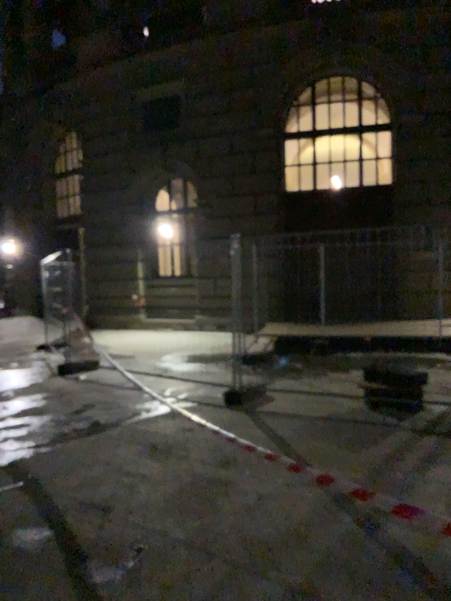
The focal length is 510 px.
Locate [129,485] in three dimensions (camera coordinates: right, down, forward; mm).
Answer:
(-660, 1331, 3502)

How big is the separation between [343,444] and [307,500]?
1.18 metres

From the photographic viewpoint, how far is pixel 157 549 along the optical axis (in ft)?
8.77

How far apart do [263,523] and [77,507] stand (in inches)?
46.2

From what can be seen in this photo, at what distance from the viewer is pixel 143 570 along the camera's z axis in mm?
2477

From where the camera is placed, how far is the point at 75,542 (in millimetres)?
2752

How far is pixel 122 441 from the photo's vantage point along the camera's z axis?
445cm

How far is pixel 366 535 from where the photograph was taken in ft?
9.22

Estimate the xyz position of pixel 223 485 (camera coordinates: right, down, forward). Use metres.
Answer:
(-0.01, 1.32, 3.48)

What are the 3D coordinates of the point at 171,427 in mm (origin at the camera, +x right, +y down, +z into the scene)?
(-515, 1295, 4906)

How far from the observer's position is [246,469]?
378 cm

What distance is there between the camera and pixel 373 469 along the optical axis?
12.6 feet

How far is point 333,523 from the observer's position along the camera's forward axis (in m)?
2.94

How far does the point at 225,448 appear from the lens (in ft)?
14.0
